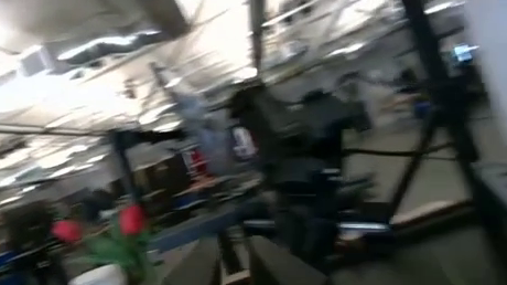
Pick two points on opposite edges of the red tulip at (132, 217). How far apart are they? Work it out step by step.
True span ≈ 4.4 cm
Opposite edges: (132, 206), (132, 234)
Span in the image = 234 - 206 = 28 px
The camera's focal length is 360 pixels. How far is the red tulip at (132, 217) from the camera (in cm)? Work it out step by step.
Depth = focal length * true span / span in the image = 360 * 4.4 / 28 = 56.6 cm
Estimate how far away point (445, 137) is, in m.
0.71
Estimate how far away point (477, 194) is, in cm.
69.3
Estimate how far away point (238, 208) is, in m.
1.12
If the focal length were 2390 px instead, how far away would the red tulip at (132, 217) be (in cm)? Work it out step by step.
Depth = focal length * true span / span in the image = 2390 * 4.4 / 28 = 375.6 cm
